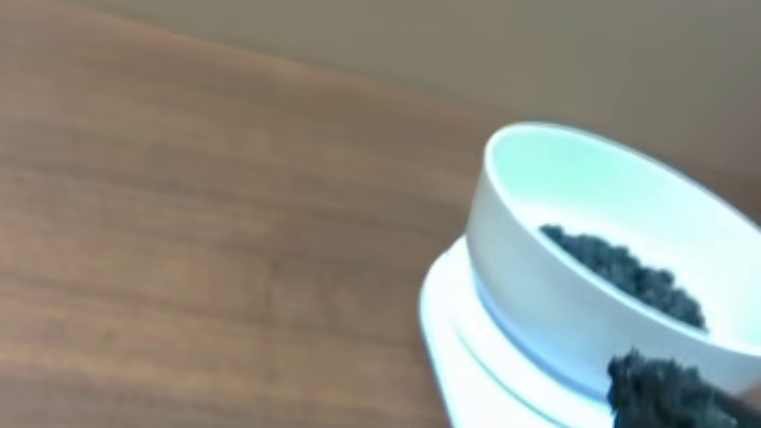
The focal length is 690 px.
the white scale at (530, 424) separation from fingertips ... 250 millimetres
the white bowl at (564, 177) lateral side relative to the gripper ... right
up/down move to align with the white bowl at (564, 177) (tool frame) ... 122 millimetres down
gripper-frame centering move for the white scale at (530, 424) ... 100 millimetres to the right and 174 millimetres down
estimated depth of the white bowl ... 404 millimetres
